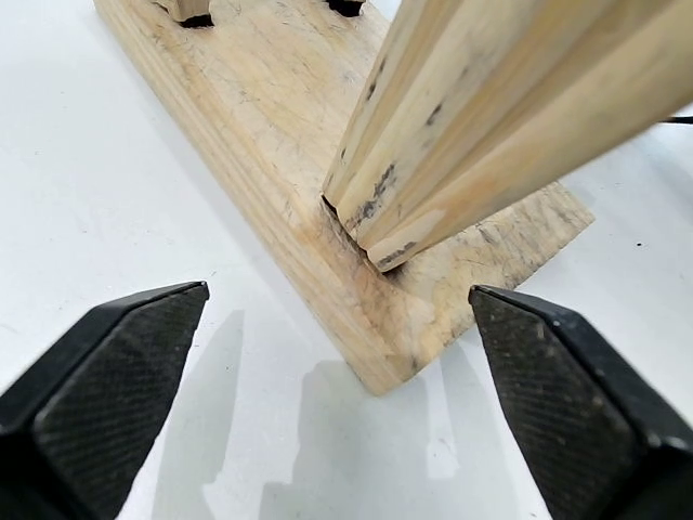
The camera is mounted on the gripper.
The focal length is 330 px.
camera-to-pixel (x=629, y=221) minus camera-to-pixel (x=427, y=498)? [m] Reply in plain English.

Along the optical axis, pixel (x=629, y=221) lies beyond pixel (x=427, y=498) by 0.102 meters.

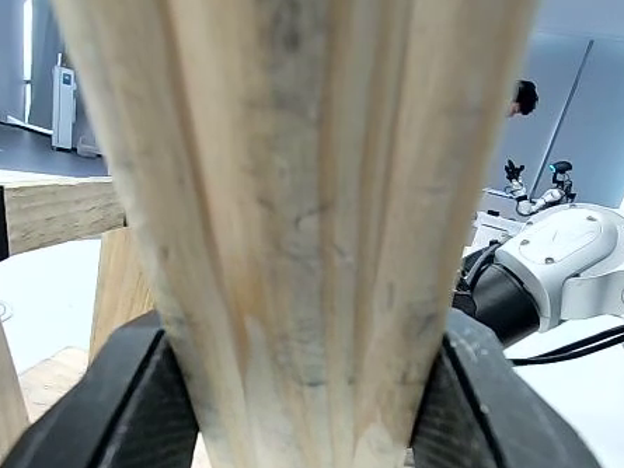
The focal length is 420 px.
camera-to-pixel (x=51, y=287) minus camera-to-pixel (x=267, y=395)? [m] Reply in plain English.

Along the optical axis, pixel (x=51, y=287) lies beyond pixel (x=267, y=395) by 0.312 meters.

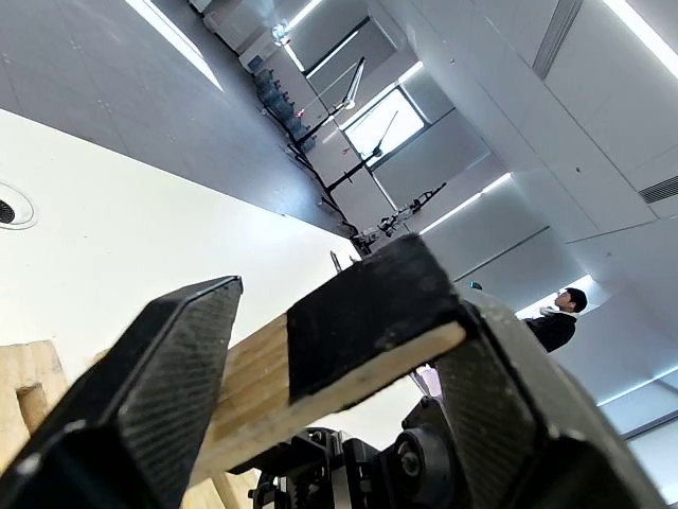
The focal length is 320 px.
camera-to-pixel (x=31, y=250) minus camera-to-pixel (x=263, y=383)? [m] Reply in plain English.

Along the optical axis, pixel (x=31, y=250) lies beyond pixel (x=263, y=383) by 0.206 meters.

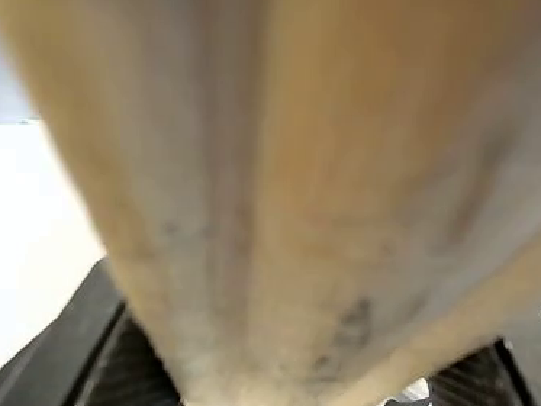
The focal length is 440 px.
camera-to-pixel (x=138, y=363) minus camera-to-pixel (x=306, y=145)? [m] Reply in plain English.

Along the optical axis, pixel (x=138, y=363) lies beyond pixel (x=306, y=145) by 0.021 meters.

